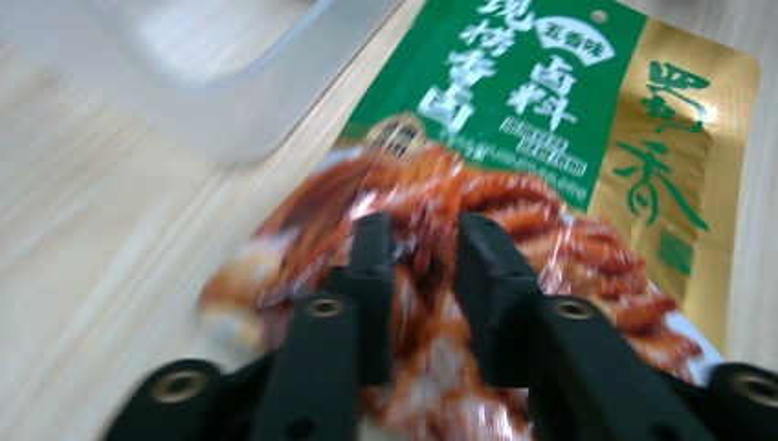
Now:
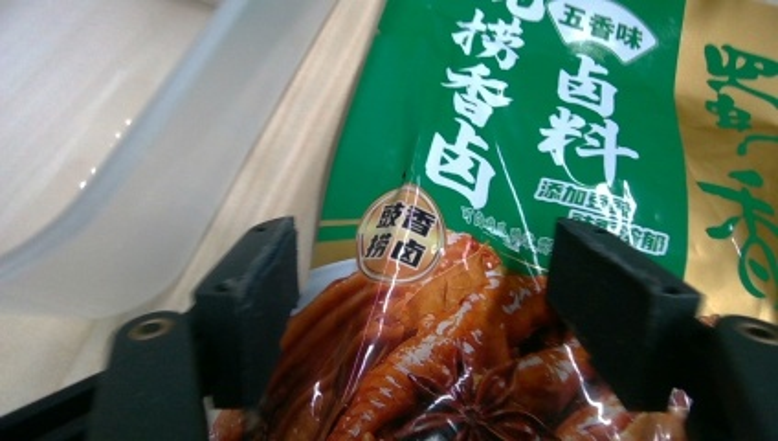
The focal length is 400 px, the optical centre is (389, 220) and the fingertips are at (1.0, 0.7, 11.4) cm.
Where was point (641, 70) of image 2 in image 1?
[597, 71]
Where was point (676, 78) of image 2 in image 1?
[623, 80]
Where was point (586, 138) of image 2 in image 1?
[543, 103]
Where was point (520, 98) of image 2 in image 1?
[501, 74]
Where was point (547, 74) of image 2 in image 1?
[526, 63]
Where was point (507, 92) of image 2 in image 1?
[492, 69]
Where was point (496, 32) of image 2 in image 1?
[494, 34]
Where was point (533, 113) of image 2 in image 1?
[508, 83]
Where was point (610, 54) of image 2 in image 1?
[576, 58]
